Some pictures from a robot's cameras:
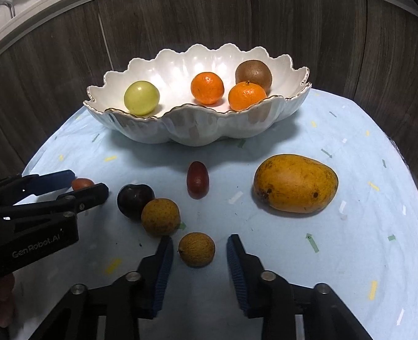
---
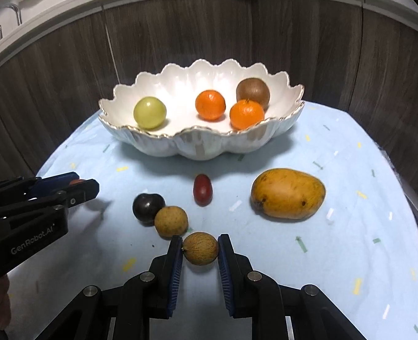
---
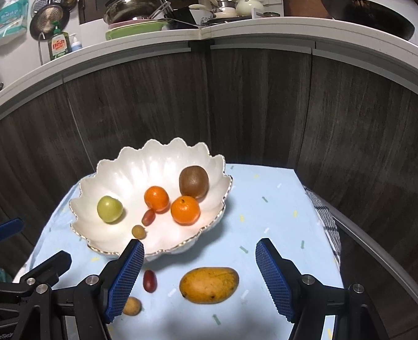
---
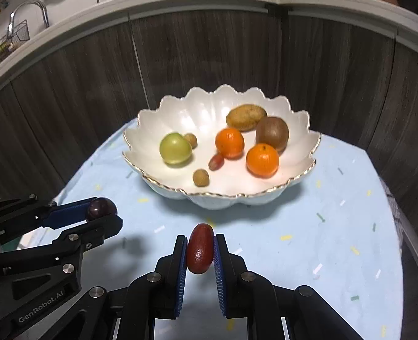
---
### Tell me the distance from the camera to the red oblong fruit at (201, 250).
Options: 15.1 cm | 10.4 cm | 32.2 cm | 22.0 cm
10.4 cm

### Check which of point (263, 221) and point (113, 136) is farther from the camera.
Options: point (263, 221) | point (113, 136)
point (113, 136)

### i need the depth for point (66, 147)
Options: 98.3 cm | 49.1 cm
49.1 cm

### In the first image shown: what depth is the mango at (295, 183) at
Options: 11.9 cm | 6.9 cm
11.9 cm

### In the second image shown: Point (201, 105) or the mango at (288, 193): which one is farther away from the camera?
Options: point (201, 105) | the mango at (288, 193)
point (201, 105)

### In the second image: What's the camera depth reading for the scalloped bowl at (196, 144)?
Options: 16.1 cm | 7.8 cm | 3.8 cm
16.1 cm

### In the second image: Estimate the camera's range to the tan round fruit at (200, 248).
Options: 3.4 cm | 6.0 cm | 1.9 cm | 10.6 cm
10.6 cm

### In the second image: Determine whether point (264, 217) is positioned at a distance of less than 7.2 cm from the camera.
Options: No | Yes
No

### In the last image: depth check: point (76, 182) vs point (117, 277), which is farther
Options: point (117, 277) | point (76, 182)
point (76, 182)

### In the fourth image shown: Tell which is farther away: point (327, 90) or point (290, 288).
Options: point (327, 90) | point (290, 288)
point (327, 90)

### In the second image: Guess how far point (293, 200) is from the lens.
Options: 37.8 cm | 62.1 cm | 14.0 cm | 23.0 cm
14.0 cm

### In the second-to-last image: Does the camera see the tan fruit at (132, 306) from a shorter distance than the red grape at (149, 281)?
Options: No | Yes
Yes

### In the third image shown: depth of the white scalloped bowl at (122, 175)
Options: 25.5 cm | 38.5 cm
38.5 cm

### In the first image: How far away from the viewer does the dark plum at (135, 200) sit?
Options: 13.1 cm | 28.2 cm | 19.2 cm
13.1 cm

